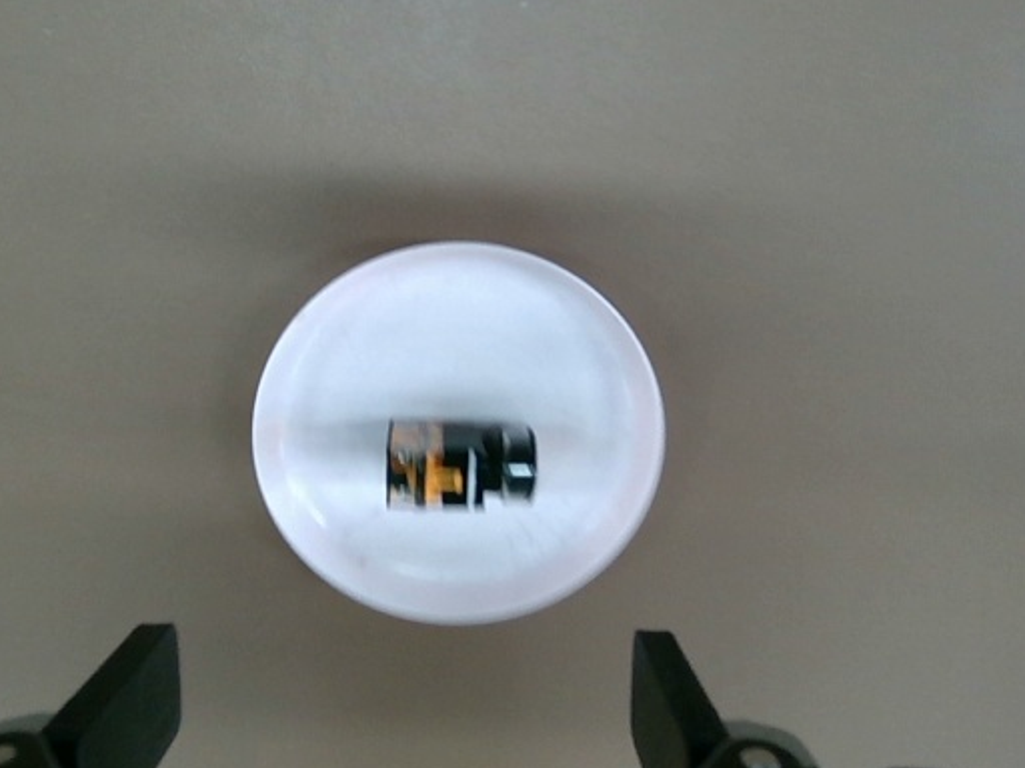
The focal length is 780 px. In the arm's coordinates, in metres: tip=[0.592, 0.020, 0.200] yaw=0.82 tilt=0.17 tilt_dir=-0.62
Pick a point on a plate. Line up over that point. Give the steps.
Plate: at (459, 313)
Going straight down, the gripper lands at: (424, 374)
Offset right in the picture ≈ 0.017 m
Offset up in the picture ≈ 0.029 m
Picture right, in the arm's axes = (cos(yaw), sin(yaw)) = (cos(0.82), sin(0.82)) = (0.682, 0.731)
Picture up, in the arm's axes = (-sin(yaw), cos(yaw)) = (-0.731, 0.682)
Move = offset right * picture right + offset up * picture up = 0.017 * (0.682, 0.731) + 0.029 * (-0.731, 0.682) = (-0.010, 0.032) m
Goal = tip + move = (0.592, 0.020) + (-0.010, 0.032) = (0.582, 0.052) m
Distance to move = sqrt((-0.010)^2 + 0.032^2) = 0.034 m
Already lined up (within 0.02 m)? 0.034 >= 0.02, so no
